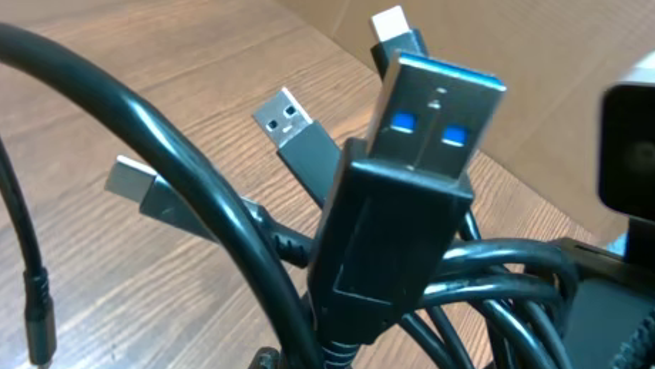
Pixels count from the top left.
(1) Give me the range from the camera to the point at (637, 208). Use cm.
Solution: Approximately 13.7 centimetres
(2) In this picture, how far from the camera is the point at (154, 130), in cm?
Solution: Approximately 6.7 centimetres
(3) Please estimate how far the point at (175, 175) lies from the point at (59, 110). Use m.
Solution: Approximately 0.552 metres
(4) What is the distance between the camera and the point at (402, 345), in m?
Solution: Approximately 0.494 metres
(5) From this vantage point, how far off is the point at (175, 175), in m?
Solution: Approximately 0.068 metres
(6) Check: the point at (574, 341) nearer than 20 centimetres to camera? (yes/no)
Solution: Yes
